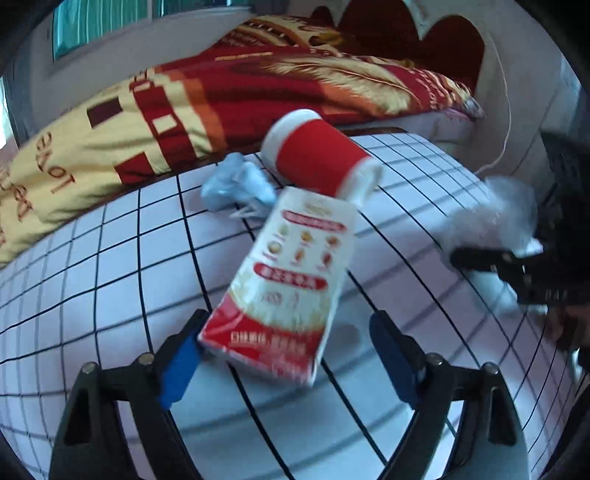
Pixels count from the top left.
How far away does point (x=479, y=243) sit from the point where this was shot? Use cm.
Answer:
Roughly 11.6 cm from the viewpoint.
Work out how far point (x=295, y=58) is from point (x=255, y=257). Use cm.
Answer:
They're about 38.6 cm apart.
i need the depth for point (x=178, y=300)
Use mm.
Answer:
It's 127 mm away.
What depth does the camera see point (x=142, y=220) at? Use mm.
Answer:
169 mm from the camera.
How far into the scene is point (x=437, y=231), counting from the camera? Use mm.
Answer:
Depth: 172 mm.
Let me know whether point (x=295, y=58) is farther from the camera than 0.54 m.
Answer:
No.
